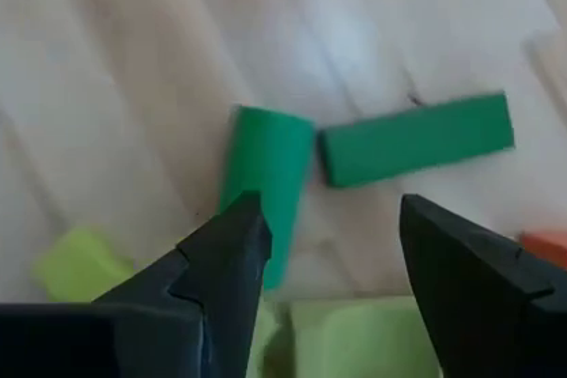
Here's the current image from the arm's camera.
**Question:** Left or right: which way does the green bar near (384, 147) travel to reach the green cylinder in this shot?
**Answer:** left

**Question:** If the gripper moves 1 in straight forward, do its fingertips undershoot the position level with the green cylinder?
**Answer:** yes

